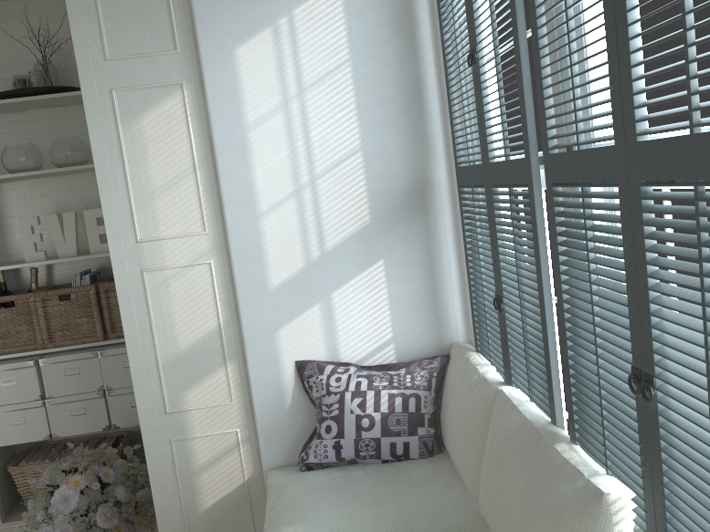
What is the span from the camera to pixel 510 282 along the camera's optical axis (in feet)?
7.03

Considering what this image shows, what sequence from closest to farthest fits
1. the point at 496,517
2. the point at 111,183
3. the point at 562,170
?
the point at 562,170 < the point at 496,517 < the point at 111,183

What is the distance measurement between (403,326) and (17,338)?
201 centimetres

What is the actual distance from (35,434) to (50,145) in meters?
1.34

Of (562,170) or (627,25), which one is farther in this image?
(562,170)

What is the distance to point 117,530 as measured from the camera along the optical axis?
321cm

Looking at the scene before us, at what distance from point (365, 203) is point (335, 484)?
95 centimetres

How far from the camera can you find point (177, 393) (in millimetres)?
2856

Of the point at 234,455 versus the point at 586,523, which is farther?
the point at 234,455

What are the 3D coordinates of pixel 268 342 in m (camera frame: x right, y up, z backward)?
(-0.30, -0.27, -2.82)

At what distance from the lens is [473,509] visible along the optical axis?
2.20 metres

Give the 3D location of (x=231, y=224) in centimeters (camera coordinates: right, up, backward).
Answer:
(-42, 14, -278)

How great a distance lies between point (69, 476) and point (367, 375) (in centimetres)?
140

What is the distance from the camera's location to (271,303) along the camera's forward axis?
281 cm

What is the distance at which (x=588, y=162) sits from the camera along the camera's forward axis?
1.43 metres

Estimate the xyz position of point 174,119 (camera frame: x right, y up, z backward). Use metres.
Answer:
(-0.60, 0.49, -2.77)

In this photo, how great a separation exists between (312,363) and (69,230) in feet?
5.45

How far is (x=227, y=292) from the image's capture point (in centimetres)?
283

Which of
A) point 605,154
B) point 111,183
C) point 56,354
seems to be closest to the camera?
point 605,154

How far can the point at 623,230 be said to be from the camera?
1.31 metres

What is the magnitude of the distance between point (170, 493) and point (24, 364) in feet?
4.11

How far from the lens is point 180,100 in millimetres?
2764

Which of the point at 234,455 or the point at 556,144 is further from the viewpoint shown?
the point at 234,455
